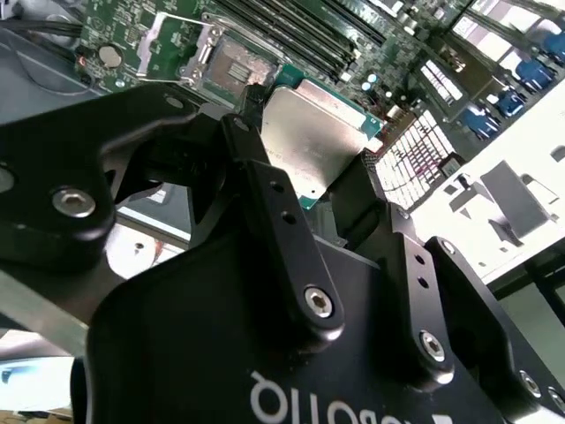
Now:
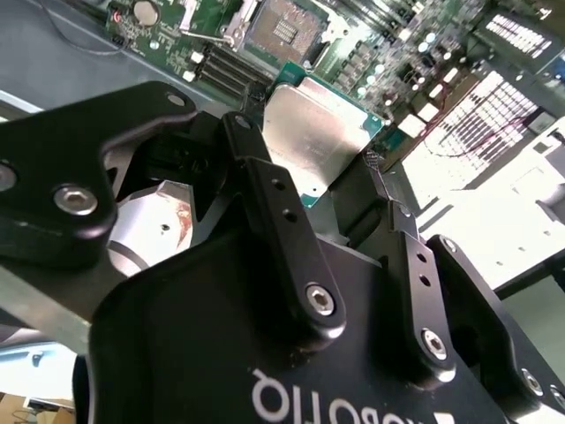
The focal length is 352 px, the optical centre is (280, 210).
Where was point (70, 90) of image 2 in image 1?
hidden
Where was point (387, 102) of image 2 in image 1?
hidden
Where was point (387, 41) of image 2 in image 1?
[332, 80]
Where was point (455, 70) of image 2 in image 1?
[396, 107]
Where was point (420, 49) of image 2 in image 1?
[364, 87]
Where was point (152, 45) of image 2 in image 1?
[118, 83]
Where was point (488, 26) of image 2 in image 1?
[422, 70]
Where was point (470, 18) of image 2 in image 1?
[409, 61]
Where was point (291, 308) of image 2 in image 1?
on the gripper
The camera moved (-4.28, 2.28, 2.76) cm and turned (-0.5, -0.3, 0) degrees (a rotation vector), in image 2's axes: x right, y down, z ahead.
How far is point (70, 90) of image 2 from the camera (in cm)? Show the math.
Match in image 1: hidden, so can't triangulate
Depth by eye: about 33.7 cm
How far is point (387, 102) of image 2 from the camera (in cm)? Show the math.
Match in image 1: hidden, so can't triangulate
Depth by eye: about 34.7 cm
